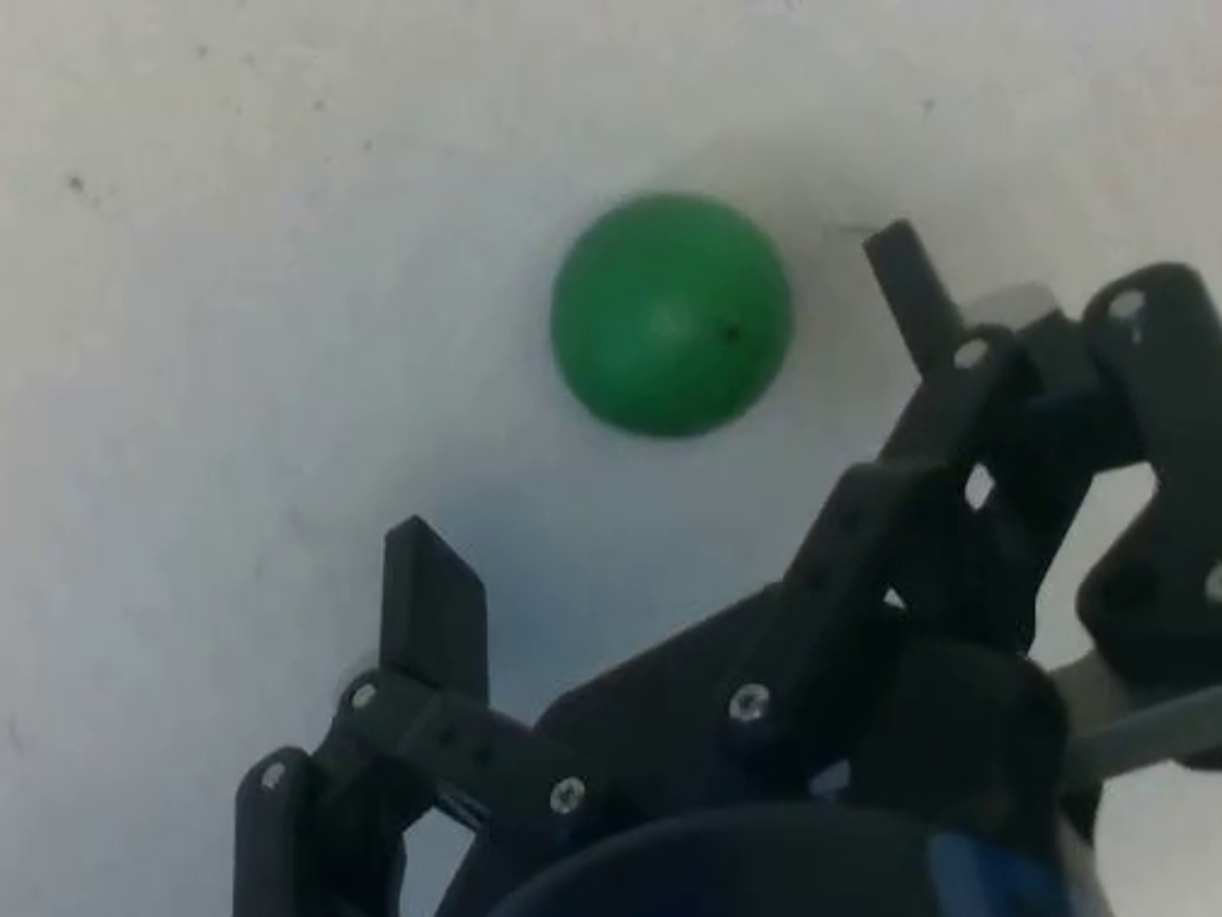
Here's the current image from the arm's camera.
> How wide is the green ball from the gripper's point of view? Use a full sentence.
In reality, the green ball is 4.3 cm wide.
